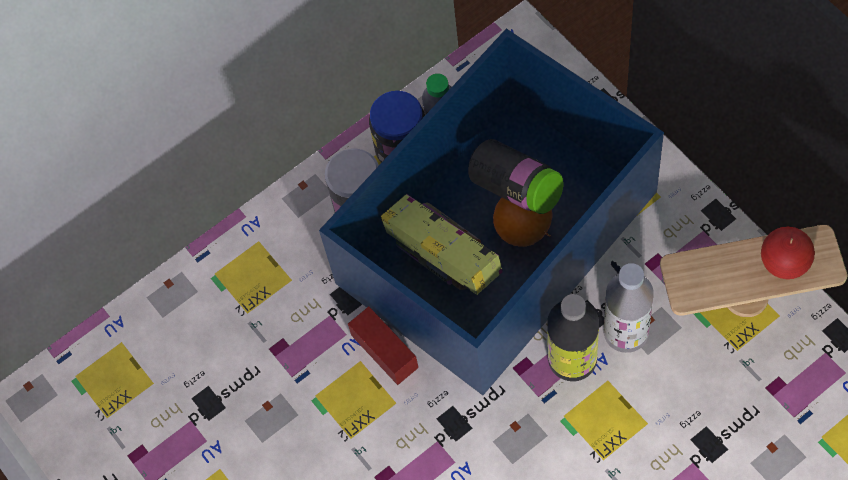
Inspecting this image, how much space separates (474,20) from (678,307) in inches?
55.16

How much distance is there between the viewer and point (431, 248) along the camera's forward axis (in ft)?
6.83

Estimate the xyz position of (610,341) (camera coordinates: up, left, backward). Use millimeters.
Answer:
(-133, -245, -2136)

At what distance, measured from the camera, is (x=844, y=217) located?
253.0cm

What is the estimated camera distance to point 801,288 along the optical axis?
206.6cm

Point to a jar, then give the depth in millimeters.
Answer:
[515,176], 2106 millimeters

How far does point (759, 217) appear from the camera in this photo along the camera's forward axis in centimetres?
280.1

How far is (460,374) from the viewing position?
6.993 feet

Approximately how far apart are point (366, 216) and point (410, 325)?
0.16 meters

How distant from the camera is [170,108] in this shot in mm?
2379

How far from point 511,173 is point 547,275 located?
0.15m

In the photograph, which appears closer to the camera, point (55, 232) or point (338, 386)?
point (338, 386)

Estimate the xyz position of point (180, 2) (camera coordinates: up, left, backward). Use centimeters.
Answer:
(32.3, 33.1, -220.8)

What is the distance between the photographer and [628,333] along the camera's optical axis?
208.5cm

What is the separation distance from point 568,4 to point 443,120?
1.25m

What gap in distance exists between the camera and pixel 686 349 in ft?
7.03

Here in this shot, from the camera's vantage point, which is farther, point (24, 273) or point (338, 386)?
point (24, 273)

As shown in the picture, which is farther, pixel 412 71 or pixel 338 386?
pixel 412 71
